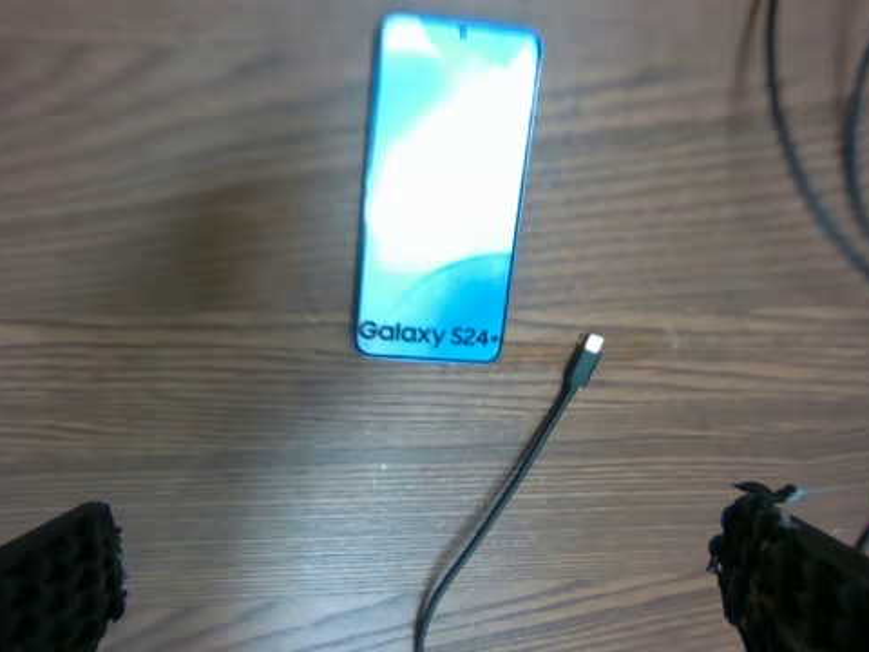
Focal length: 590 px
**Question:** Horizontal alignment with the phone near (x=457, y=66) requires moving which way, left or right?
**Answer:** right

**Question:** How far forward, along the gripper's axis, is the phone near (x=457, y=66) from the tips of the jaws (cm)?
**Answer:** ~21.9 cm

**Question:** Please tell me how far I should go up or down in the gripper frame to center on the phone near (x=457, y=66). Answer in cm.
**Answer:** 6.1 cm up

